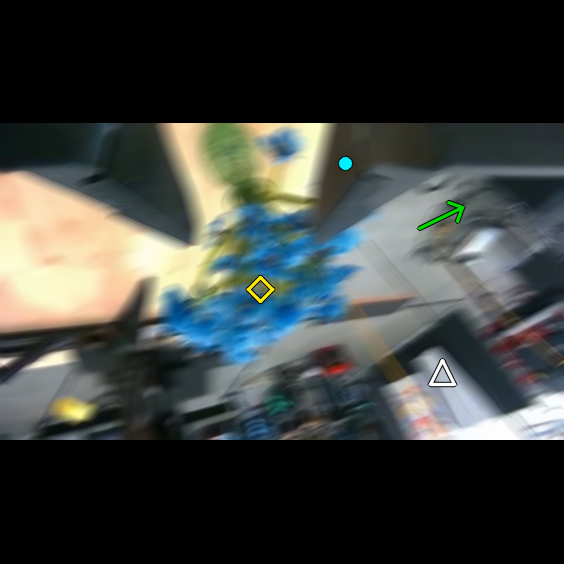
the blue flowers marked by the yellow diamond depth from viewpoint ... 0.23 m
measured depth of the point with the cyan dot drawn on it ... 0.07 m
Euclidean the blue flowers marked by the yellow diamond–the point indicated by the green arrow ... 2.92 m
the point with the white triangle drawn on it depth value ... 5.11 m
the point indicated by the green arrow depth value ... 2.54 m
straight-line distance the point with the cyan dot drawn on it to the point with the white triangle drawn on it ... 6.07 m
